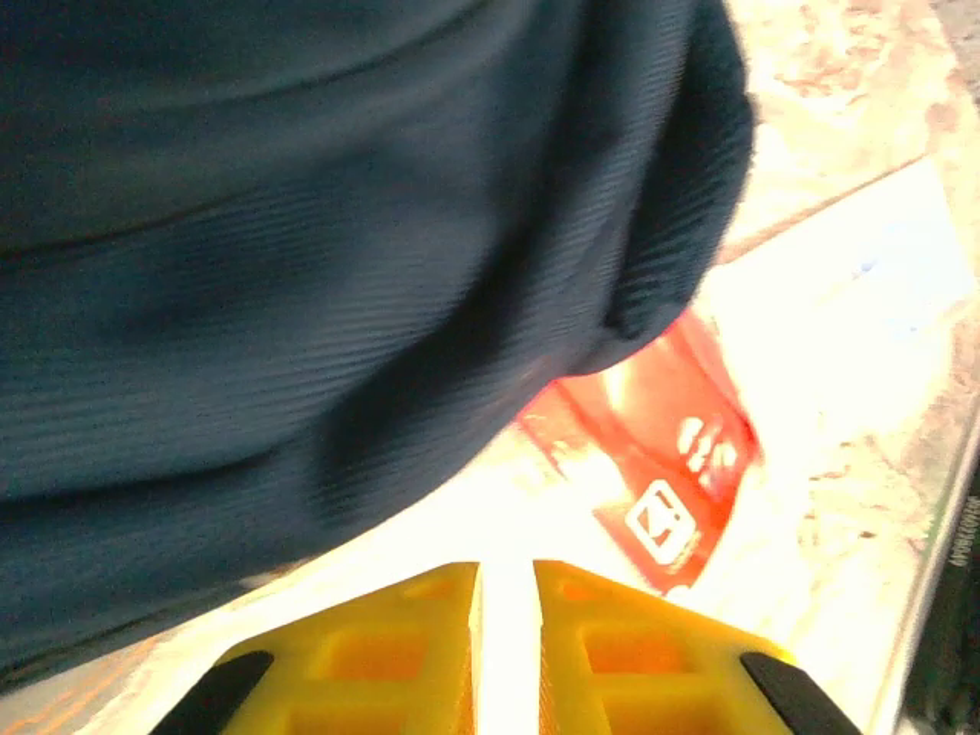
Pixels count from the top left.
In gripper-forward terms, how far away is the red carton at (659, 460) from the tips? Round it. approximately 9 cm
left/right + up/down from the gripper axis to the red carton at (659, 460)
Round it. right: 5 cm / down: 4 cm
